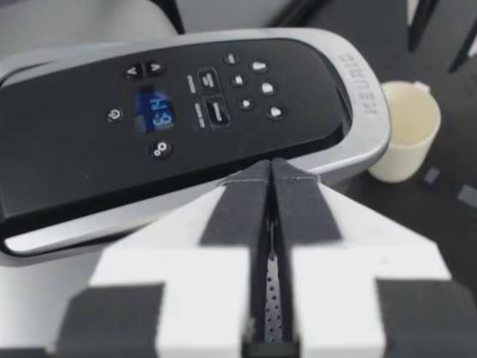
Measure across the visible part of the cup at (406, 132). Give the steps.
Real size ≈ 10.5 cm
Edge pixels: (399, 181), (415, 82)
Apparent size = sqrt((415 - 399)^2 + (181 - 82)^2) = 100 px
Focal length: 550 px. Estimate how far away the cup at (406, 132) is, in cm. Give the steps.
Distance = focal length * real size / apparent size = 550 * 10.5 / 100 = 57.8 cm
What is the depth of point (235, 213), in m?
0.084
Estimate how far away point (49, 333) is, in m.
0.224
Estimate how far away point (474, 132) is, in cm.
60.7
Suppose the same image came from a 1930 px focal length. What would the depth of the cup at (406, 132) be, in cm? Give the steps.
Distance = focal length * real size / apparent size = 1930 * 10.5 / 100 = 202.7 cm
